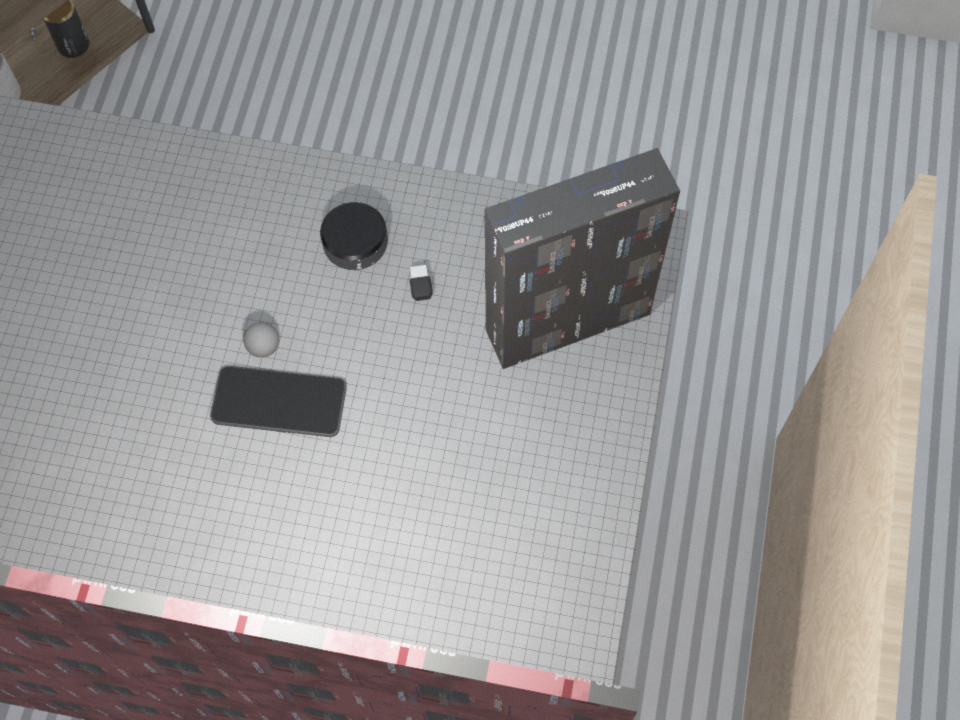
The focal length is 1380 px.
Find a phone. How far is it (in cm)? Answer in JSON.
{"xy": [278, 401], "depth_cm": 169.3}
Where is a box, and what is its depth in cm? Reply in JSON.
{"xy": [576, 256], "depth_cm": 150.8}
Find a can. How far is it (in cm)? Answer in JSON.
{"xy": [354, 236], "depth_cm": 175.4}
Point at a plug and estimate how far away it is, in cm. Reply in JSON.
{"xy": [420, 283], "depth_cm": 174.8}
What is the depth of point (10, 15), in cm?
256.4
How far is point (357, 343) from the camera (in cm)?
173.3
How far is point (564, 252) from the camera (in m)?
1.49
